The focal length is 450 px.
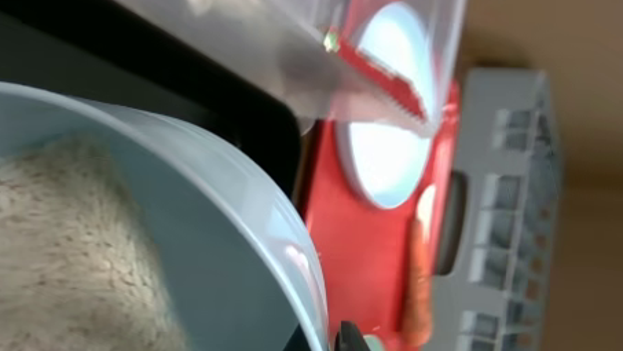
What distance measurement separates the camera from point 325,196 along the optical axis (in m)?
0.361

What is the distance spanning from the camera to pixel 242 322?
12.6 centimetres

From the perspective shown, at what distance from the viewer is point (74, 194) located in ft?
0.381

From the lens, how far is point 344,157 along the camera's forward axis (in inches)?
14.65

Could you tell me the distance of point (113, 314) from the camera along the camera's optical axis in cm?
12.2

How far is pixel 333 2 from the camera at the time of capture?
0.330 meters

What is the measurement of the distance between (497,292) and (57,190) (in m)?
0.552

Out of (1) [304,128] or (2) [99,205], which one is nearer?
(2) [99,205]

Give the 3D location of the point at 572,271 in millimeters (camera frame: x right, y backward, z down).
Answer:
(629, -1037, 232)

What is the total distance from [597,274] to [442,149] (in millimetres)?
740

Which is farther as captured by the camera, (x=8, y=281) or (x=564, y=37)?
(x=564, y=37)

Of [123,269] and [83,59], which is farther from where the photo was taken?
[83,59]

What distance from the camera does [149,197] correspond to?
0.394 feet

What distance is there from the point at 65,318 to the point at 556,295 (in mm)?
1160

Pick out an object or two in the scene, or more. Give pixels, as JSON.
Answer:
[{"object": "pale-blue bowl", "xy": [241, 230]}]

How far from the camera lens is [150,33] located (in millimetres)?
182

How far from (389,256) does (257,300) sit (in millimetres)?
370

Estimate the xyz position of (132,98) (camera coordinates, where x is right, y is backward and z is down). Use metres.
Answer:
(-0.085, -0.216, -0.036)
